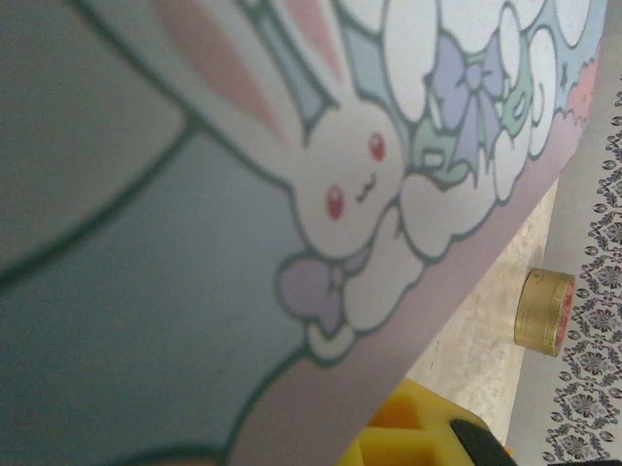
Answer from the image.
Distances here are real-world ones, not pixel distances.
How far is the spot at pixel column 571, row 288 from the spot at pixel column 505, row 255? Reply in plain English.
Straight line: 166mm.
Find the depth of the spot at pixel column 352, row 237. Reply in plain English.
It's about 50mm away.
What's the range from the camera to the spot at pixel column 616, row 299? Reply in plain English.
It's roughly 497mm from the lens.
